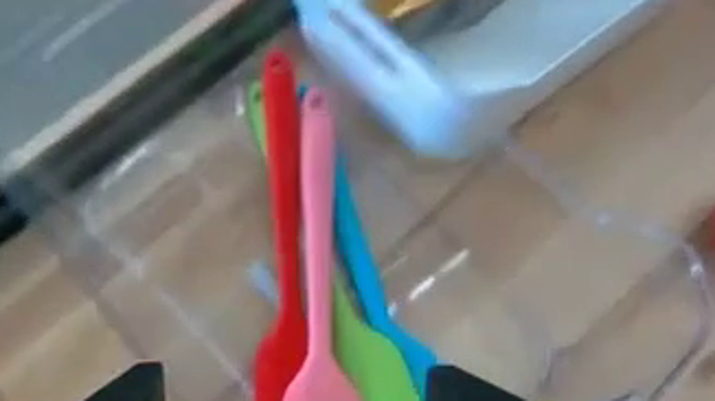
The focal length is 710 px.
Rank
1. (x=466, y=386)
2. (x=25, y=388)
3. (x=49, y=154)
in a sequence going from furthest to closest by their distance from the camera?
1. (x=49, y=154)
2. (x=25, y=388)
3. (x=466, y=386)

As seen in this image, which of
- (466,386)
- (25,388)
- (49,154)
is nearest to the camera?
(466,386)

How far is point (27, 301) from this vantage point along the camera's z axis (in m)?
0.34

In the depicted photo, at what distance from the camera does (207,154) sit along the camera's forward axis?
379mm

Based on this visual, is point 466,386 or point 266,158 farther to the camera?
point 266,158

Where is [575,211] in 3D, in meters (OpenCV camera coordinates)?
(0.108, 0.007, 0.387)

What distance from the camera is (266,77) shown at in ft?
1.23

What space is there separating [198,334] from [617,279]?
20.8 centimetres

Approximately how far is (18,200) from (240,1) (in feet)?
0.53

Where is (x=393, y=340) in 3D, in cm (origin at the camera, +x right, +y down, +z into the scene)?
(1.6, 6.6, 33.6)

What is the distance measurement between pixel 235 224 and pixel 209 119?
0.210 feet

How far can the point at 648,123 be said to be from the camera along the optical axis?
1.350 ft

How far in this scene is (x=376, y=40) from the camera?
12.94 inches

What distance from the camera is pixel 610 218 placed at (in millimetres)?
387

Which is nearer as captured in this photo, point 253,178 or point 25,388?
point 25,388

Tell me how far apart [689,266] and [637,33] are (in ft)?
0.45

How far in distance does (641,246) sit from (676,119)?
0.254 ft

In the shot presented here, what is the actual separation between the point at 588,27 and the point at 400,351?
0.704ft

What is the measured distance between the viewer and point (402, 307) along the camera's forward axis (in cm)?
35.7

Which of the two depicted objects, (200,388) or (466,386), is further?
(200,388)

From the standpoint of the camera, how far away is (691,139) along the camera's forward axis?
0.41 metres

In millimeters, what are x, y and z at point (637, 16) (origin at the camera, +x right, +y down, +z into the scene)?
(136, -91, 395)

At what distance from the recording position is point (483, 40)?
410 mm
